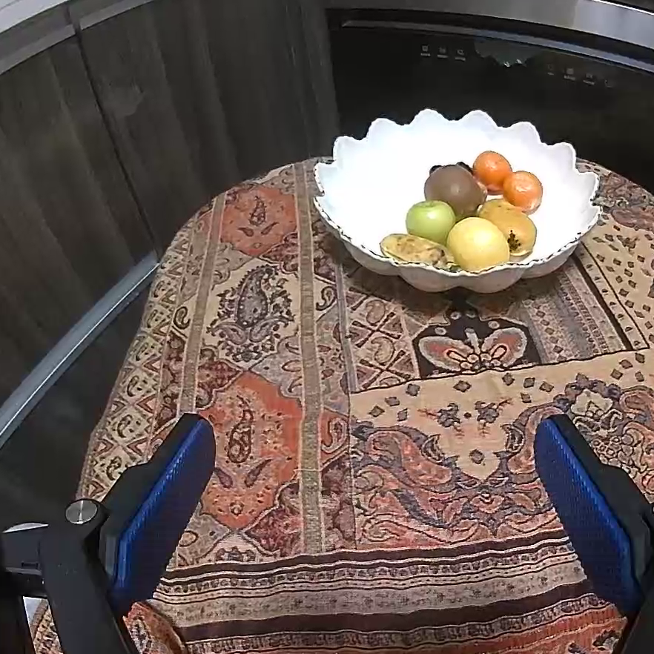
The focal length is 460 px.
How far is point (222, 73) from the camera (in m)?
0.567
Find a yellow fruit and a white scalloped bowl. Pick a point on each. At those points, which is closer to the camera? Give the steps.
Yellow fruit: at (477, 243), depth ≈ 37.8 cm
White scalloped bowl: at (371, 162), depth ≈ 50.5 cm
Comparison: 37.8 < 50.5
Answer: yellow fruit
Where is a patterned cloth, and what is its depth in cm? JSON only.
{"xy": [454, 423], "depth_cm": 32.0}
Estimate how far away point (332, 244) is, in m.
0.474
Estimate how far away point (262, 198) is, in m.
0.549
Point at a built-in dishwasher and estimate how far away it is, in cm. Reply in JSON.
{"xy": [520, 88], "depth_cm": 58.8}
